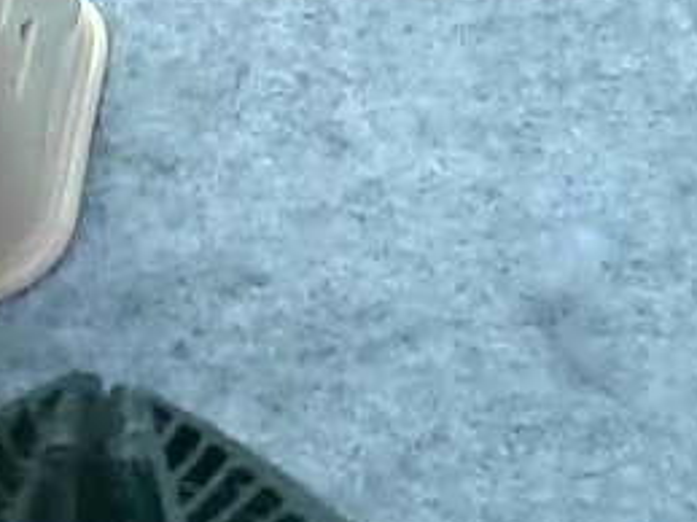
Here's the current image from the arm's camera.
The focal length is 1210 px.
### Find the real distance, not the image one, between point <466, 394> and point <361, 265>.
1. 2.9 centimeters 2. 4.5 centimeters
1

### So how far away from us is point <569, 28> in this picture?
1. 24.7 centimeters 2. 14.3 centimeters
1

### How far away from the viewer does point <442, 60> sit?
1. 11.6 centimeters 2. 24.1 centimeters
2

